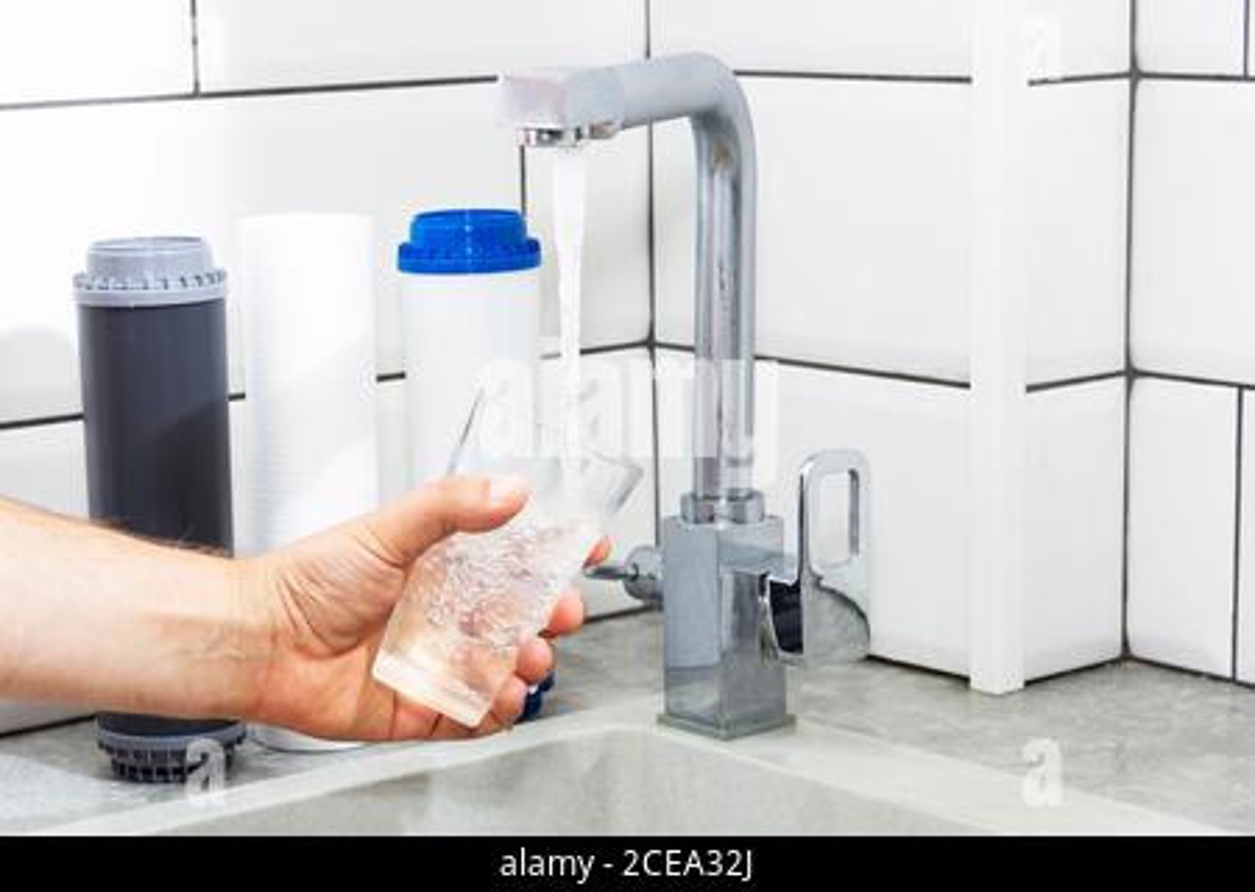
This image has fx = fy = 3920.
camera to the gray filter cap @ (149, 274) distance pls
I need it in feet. 5.9
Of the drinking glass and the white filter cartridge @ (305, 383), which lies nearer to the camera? drinking glass
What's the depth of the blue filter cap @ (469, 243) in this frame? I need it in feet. 6.2
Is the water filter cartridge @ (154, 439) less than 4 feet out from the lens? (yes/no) no
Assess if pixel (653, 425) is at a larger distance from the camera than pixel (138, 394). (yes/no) yes
